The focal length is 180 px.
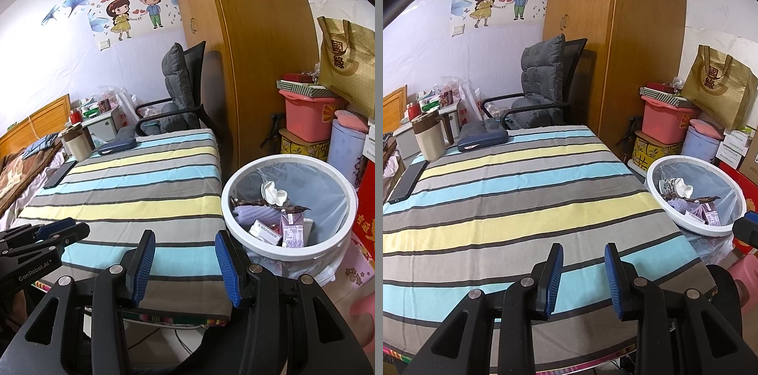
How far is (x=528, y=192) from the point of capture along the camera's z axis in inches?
11.18

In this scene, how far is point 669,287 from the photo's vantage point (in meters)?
0.155

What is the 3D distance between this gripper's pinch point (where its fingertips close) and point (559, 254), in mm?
28

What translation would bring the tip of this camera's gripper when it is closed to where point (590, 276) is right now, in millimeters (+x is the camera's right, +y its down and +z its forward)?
(10, 50, 46)

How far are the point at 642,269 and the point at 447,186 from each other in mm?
362

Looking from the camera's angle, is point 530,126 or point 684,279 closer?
point 684,279

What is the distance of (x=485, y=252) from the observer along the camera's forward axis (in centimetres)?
19.1

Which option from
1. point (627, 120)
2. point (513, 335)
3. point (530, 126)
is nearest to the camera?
point (513, 335)

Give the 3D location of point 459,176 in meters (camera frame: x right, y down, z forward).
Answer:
(-0.235, -0.028, 0.321)

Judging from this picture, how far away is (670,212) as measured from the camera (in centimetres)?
25.5

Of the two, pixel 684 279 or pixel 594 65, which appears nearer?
pixel 684 279

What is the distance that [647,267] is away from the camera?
0.179 meters

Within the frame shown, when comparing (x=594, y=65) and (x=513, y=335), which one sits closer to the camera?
(x=513, y=335)

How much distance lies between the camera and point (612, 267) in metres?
0.088

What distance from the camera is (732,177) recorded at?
0.530 meters

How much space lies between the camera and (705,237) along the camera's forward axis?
231mm

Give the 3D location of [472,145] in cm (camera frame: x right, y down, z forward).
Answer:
(-25.8, -11.2, 40.9)

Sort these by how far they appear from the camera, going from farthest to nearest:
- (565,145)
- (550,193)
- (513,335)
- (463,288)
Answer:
(565,145) → (550,193) → (463,288) → (513,335)

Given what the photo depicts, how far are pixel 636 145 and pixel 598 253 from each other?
2.618 feet

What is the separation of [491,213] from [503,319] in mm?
214

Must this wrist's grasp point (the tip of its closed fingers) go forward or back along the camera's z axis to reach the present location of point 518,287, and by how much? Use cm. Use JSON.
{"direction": "back", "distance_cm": 5.6}

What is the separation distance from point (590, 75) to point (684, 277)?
0.797 m

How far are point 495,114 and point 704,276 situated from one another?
1.282 m

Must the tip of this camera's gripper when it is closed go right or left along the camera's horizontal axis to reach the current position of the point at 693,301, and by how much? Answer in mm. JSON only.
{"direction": "right", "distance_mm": 41}

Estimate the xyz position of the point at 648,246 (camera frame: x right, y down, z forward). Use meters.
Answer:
(0.100, 0.075, 0.203)

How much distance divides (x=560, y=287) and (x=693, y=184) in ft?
1.383

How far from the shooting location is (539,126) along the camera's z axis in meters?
0.635
